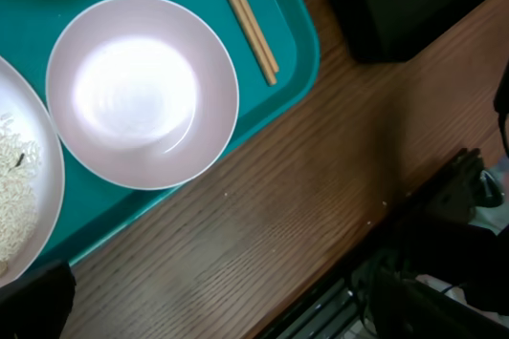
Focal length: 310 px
pointing at the teal tray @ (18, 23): required horizontal and vertical move

135 millimeters left / 69 millimeters up

Along the approach direction, how far must the gripper still advance to reach the teal tray?

about 154 millimeters

